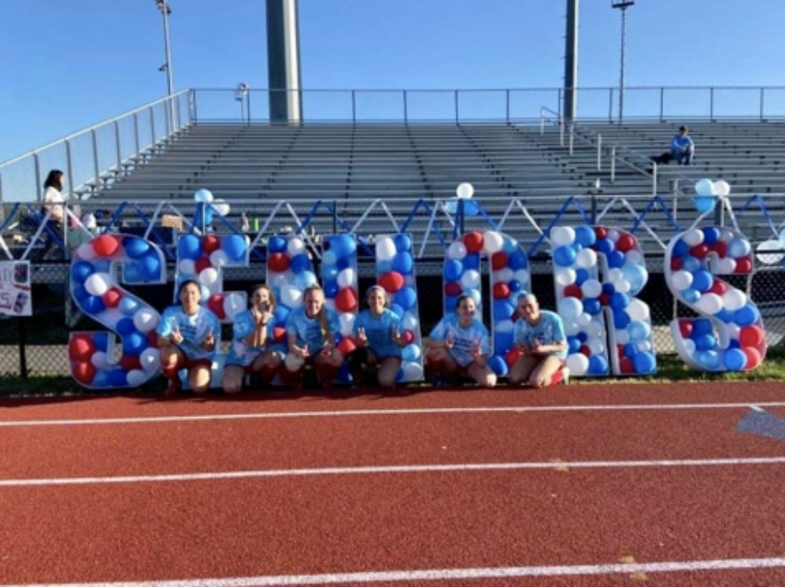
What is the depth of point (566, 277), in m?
7.551
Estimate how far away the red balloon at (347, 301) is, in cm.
733.2
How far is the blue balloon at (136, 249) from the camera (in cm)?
717.6
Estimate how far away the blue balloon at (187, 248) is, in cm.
737.9
